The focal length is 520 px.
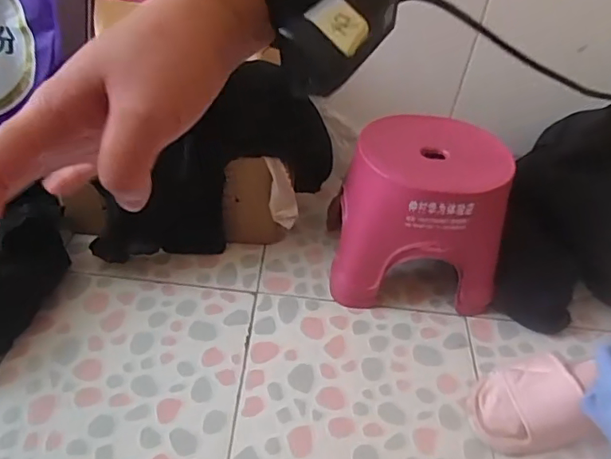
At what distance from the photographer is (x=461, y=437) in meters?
0.618

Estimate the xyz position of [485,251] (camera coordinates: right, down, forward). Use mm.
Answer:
(236, 29, 694)

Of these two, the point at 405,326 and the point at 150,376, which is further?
the point at 405,326

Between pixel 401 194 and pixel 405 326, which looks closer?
pixel 401 194

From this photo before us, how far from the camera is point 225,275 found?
77.8 centimetres

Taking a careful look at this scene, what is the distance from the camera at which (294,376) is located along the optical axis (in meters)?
0.663

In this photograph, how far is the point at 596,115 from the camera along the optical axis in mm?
788

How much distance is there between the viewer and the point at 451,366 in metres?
0.698

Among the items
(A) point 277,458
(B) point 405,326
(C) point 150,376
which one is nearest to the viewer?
(A) point 277,458

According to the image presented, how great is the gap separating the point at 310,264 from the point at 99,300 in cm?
31.3

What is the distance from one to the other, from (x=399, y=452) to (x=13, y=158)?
0.533 metres

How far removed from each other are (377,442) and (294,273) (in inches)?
11.06

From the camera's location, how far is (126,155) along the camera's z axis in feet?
0.687

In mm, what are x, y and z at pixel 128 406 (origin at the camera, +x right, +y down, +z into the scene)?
(-211, 210, 612)

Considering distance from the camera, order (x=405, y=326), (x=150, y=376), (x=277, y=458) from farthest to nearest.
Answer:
1. (x=405, y=326)
2. (x=150, y=376)
3. (x=277, y=458)

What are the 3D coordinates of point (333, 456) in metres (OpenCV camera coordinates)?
(0.031, 0.257, 0.588)

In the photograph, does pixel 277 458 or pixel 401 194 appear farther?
pixel 401 194

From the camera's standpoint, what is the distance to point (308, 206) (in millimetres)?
915

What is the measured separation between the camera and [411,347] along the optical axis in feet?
2.349

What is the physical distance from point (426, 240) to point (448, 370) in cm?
17.5

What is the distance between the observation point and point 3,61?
787mm

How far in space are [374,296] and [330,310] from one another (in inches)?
2.59

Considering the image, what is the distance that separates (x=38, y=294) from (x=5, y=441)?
21.6 centimetres
